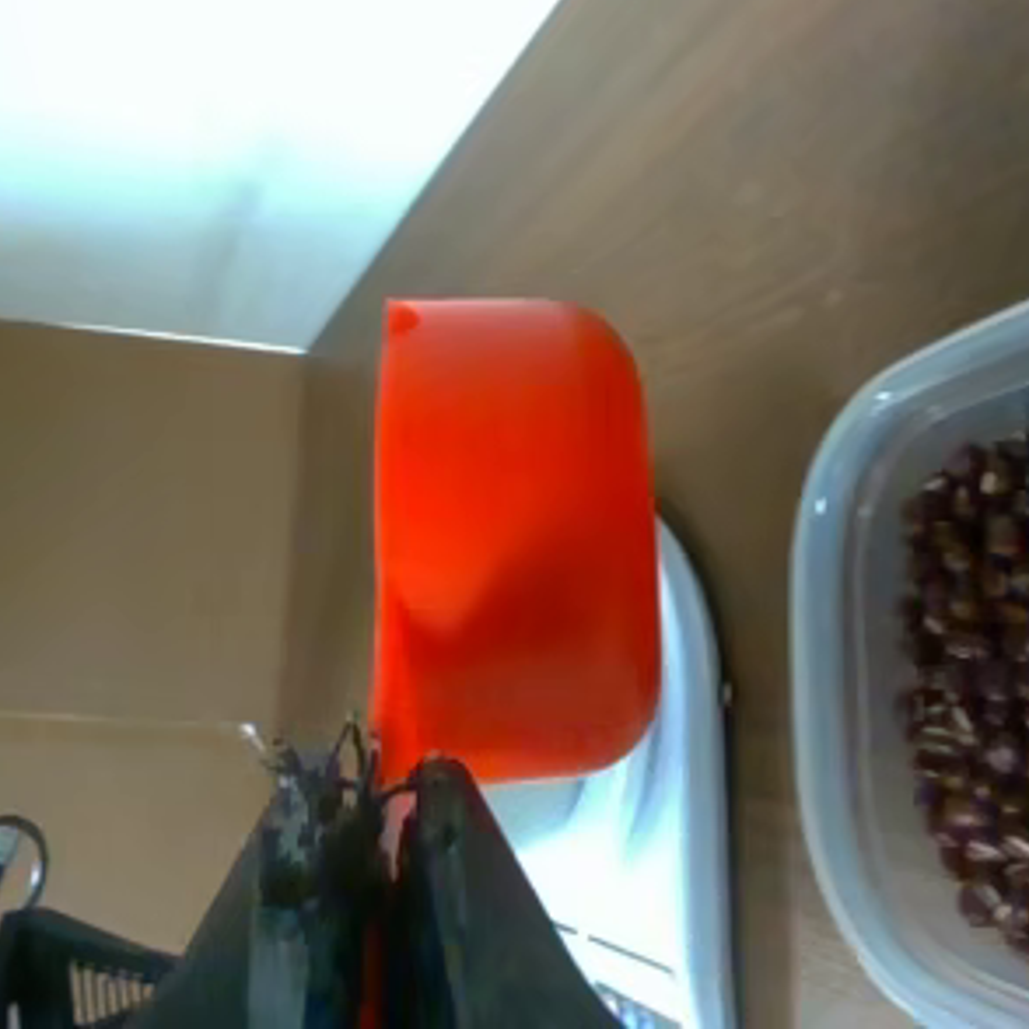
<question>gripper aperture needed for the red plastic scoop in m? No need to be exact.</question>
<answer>0.03 m</answer>
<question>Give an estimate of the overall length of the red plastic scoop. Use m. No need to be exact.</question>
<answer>0.05 m</answer>
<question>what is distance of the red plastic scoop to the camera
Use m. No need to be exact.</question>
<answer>0.11 m</answer>
